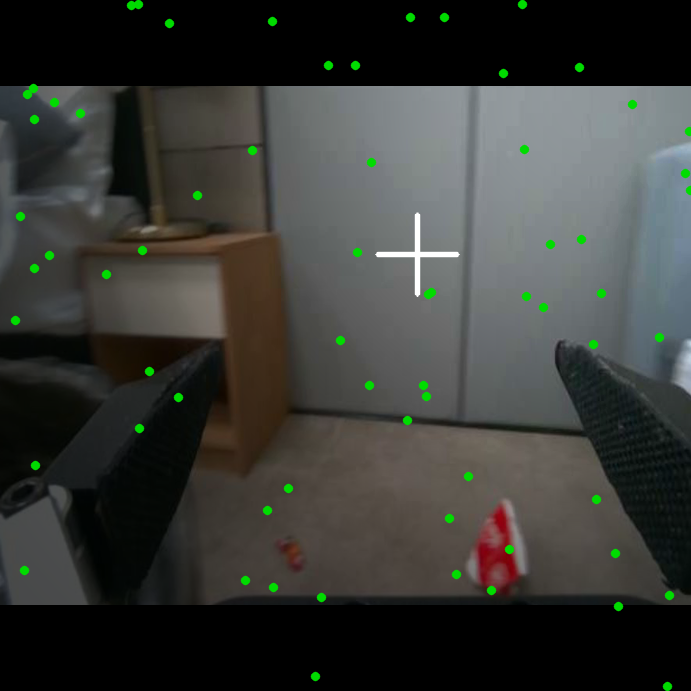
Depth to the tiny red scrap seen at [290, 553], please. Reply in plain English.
I'd estimate 77.3 cm.
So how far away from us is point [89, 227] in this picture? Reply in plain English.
Somewhere near 96.0 cm.
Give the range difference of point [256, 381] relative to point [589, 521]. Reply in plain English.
Close to 23.2 cm.
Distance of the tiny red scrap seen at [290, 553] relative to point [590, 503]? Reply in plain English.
About 68.9 cm.
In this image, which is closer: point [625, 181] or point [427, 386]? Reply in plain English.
Point [625, 181] is the nearer one.
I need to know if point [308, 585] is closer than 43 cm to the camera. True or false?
false
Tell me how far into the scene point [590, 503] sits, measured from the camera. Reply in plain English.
I'd estimate 85.8 cm.
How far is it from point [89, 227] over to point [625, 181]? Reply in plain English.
Approximately 133.5 cm.
